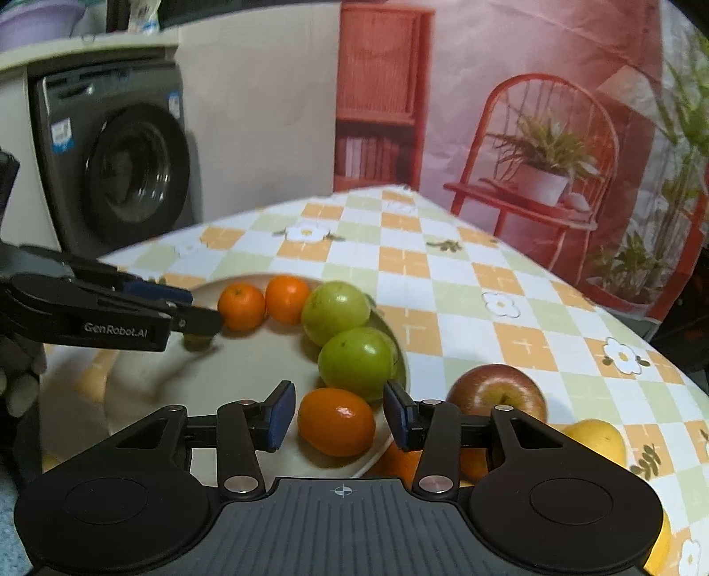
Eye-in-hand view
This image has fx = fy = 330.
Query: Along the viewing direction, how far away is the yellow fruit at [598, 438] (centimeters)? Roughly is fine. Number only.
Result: 13
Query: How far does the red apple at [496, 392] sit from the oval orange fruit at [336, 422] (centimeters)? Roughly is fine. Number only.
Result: 8
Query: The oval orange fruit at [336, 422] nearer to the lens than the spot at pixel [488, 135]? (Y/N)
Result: Y
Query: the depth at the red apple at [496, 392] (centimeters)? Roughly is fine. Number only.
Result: 15
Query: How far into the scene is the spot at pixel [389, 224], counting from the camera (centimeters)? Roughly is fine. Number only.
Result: 43
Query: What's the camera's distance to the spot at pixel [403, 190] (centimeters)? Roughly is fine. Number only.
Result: 56
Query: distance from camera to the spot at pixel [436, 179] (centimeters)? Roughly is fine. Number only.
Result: 73
